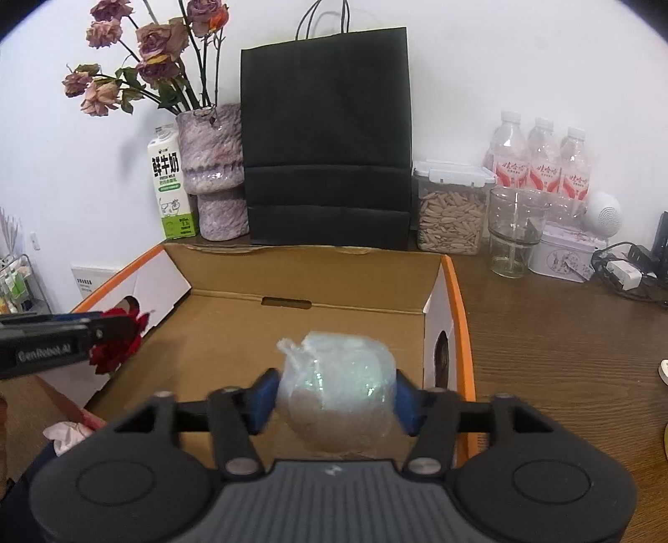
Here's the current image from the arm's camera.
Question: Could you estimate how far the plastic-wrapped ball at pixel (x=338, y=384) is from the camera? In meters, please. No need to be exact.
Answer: About 0.12 meters

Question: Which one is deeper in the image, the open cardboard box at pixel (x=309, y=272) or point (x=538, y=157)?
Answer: Point (x=538, y=157)

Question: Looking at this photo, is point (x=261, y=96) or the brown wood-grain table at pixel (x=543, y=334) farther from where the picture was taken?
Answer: Point (x=261, y=96)

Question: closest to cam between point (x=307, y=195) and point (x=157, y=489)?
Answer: Point (x=157, y=489)

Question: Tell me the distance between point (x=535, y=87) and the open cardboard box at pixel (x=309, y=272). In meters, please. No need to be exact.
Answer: About 0.48 meters

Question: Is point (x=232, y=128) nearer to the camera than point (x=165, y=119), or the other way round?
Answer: Point (x=232, y=128)

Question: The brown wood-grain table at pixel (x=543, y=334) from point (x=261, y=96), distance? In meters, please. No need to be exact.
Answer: About 0.48 meters

